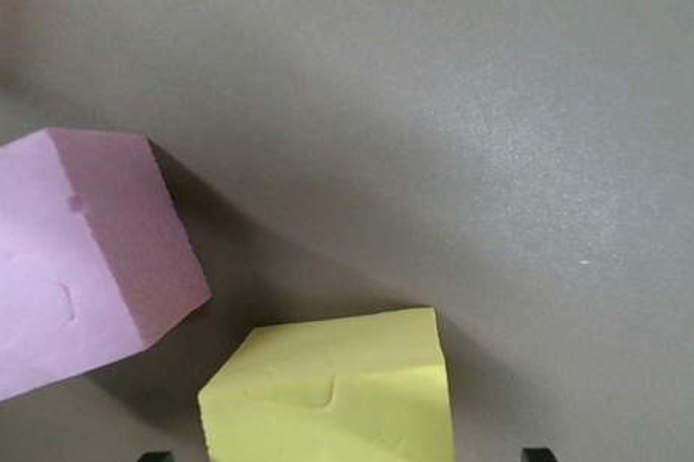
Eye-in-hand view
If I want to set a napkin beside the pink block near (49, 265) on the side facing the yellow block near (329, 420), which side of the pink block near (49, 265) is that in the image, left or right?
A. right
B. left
A. right
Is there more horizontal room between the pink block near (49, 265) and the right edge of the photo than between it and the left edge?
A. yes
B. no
A. yes
